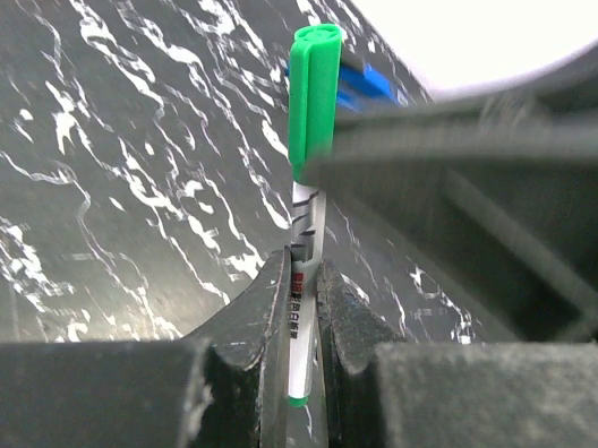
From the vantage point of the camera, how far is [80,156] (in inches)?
13.27

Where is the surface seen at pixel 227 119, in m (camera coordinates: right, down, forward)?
(-0.068, -0.100, 0.421)

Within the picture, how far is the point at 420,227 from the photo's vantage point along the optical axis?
11.1 centimetres

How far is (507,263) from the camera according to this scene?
11.3 cm

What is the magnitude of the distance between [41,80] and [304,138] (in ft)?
1.058

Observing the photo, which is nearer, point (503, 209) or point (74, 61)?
point (503, 209)

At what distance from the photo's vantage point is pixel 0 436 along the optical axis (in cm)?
3.1

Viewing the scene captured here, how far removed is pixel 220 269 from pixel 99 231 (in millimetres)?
92

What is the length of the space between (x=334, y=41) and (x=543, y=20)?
0.557m

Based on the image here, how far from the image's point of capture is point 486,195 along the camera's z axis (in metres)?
0.105

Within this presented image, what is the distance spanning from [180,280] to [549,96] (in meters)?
0.268

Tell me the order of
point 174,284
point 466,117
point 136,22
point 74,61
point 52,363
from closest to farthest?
point 52,363 → point 466,117 → point 174,284 → point 74,61 → point 136,22

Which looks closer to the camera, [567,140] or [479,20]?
[567,140]

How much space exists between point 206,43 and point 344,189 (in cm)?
40.3

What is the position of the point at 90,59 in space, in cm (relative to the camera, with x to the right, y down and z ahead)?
(-18.0, -14.2, 38.0)

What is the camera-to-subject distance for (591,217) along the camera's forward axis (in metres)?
0.105

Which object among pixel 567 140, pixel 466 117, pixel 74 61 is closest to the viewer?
pixel 567 140

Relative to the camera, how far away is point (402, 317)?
0.413 metres

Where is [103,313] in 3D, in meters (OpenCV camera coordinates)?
(-0.129, 0.059, 0.296)

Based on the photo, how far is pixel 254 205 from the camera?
0.392 metres

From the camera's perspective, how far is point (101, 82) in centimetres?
37.4

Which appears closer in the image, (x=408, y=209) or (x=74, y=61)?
(x=408, y=209)

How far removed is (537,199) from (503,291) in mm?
27
